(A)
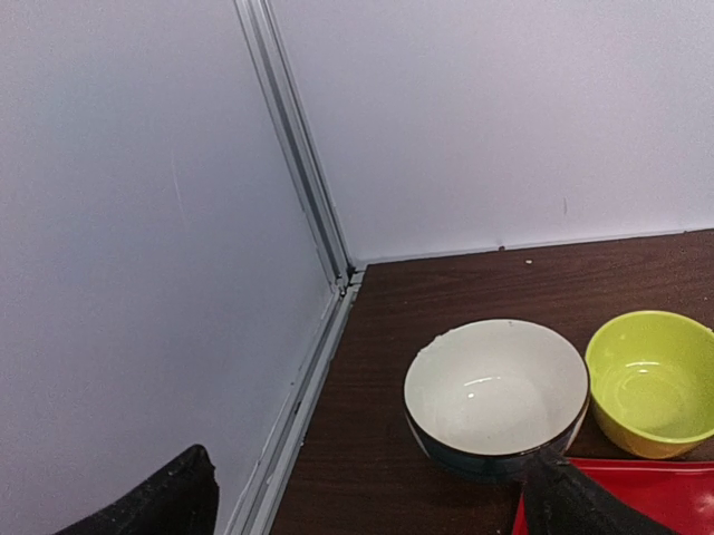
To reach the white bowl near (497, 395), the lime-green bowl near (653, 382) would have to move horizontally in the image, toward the left.
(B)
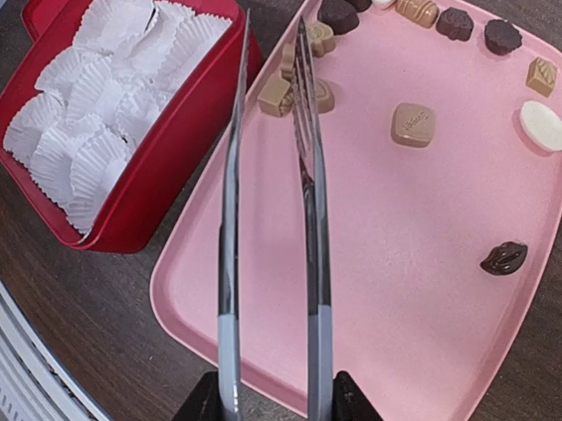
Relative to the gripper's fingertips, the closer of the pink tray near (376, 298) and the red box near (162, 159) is the pink tray.
